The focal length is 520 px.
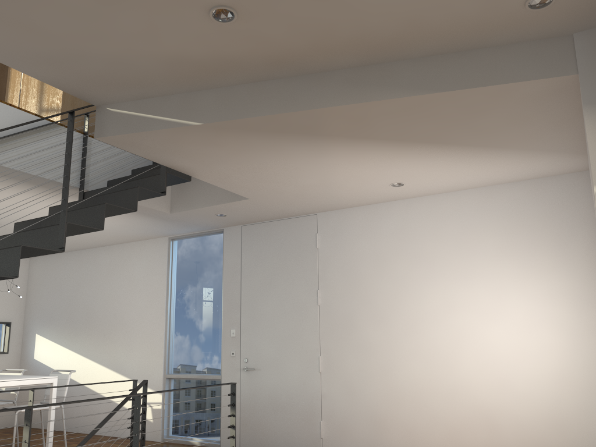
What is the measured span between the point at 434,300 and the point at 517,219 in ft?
2.96

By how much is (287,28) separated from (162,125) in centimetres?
99

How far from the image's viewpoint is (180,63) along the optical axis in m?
2.64

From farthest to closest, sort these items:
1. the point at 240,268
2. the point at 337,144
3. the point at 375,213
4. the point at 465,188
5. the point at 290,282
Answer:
the point at 240,268 → the point at 290,282 → the point at 375,213 → the point at 465,188 → the point at 337,144

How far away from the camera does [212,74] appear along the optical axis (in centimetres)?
275

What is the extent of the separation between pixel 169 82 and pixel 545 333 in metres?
3.08

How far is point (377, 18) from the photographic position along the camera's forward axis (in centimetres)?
230

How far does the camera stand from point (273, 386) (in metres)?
4.82

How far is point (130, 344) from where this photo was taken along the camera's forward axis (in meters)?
5.86

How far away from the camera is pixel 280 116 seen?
9.18 ft

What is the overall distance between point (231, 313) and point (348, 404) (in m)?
1.51

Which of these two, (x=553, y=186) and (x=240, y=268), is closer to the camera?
(x=553, y=186)

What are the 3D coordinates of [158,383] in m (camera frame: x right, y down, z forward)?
(-1.50, 1.57, 5.55)

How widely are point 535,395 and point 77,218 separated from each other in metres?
3.36

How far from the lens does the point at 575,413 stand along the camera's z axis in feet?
11.7

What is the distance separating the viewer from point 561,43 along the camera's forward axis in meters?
2.45

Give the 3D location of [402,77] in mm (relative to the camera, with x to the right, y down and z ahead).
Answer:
(533, -815, 2631)

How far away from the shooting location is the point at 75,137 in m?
4.03

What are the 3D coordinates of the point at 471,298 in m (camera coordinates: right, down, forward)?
(1.36, 0.49, 4.05)

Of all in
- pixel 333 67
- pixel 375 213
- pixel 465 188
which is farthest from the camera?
pixel 375 213

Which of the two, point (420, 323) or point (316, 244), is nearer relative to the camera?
point (420, 323)

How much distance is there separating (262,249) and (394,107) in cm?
269
